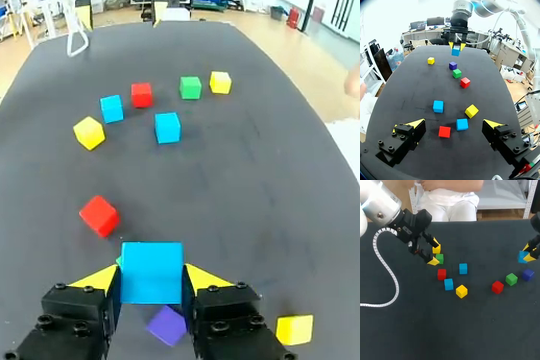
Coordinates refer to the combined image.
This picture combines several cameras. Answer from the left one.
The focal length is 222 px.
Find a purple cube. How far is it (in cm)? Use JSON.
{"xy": [165, 326], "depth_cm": 16.7}
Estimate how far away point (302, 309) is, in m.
0.191
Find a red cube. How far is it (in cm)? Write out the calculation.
Position in the image: (98, 216)
Opposite edges: (90, 227), (111, 204)
Size in pixels = √((111 − 90)² + (227 − 204)²) = 31 px
True size ≈ 3.3 cm
Distance from the camera = focal length × true size ÷ size in pixels = 222 × 3.3 ÷ 31 = 23.6 cm
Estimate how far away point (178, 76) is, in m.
0.397
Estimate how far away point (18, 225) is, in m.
0.246
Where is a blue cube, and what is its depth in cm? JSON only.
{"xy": [150, 270], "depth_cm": 9.4}
